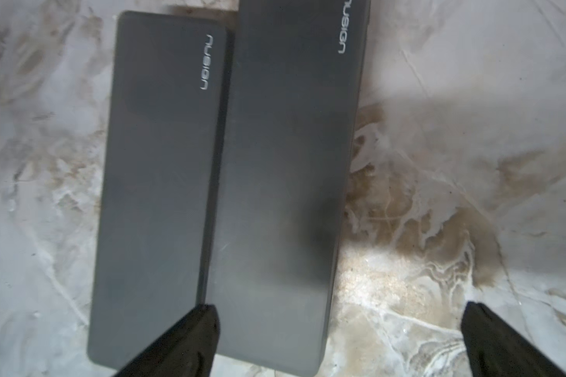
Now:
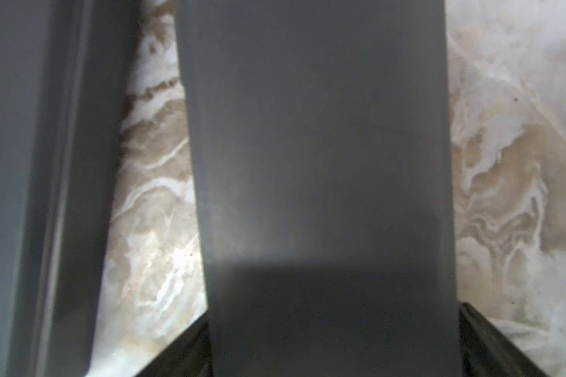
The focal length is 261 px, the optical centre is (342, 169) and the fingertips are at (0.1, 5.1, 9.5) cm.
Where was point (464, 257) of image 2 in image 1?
[423, 288]
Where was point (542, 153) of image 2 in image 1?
[470, 224]
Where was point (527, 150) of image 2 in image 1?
[459, 223]
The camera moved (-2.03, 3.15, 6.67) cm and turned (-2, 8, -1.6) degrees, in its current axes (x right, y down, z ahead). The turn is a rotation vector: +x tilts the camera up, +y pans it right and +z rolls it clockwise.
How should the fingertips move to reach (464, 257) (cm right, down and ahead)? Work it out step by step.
Same point in image 1: (423, 288)
Lens distortion: small
Without the rotation = (423, 288) rotated by (2, -8, 1.6) degrees = (381, 275)
Parallax in x = 381 - 464 = -83 px
Pixels from centre = 381 - 342 = 39 px
Depth = (focal length × move right - pixels from centre × move ahead) / parallax = (261 × (-2.03) - 39 × 6.67) / (-83) = (-529.83 - 260.13) / (-83) = -789.96 / (-83) = 9.5 cm
Right of the camera ≈ 4.5 cm
Down from the camera ≈ 3.0 cm
Offset = (right, down, depth) - fingertips = (4.5, 3.0, 9.5) - (0.1, 5.1, 9.5) = (4.4, -2.1, 0.0) cm
Would closing now pinch that exact spot? no
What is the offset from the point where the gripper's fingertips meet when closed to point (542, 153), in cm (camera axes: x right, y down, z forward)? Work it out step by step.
Same point in image 1: (470, 224)
Lens distortion: small
Without the rotation = (470, 224) rotated by (2, -8, 1.6) degrees = (425, 215)
Parallax in x = 425 - 542 = -117 px
Pixels from centre = 425 - 342 = 83 px
Depth = (focal length × move right - pixels from centre × move ahead) / parallax = (261 × (-2.03) - 83 × 6.67) / (-117) = (-529.83 - 553.61) / (-117) = -1083.44 / (-117) = 9.3 cm
Right of the camera = (x - centre x) × depth / focal length = (542 - 342) × 9.3 / 261 = 7.1 cm
Down from the camera = (y - centre y) × depth / focal length = (153 - 169) × 9.3 / 261 = -0.6 cm
Offset = (right, down, depth) - fingertips = (7.1, -0.6, 9.3) - (0.1, 5.1, 9.5) = (7.0, -5.7, -0.2) cm
Would closing now pinch that exact spot? no
